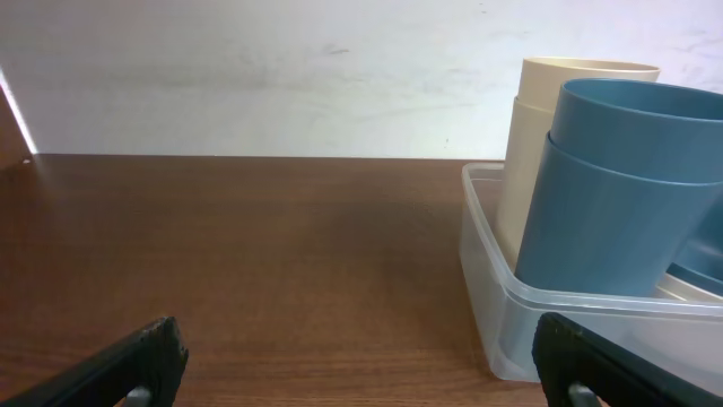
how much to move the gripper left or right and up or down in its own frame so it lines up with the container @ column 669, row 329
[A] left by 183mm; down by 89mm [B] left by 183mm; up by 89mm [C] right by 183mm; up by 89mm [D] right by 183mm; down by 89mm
D
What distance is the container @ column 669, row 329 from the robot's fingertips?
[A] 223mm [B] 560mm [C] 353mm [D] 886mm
A
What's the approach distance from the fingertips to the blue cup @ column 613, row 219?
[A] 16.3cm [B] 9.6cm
B
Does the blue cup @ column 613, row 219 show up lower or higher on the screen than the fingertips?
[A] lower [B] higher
B
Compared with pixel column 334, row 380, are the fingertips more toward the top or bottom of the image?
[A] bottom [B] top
B
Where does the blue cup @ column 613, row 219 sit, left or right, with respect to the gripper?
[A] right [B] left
A
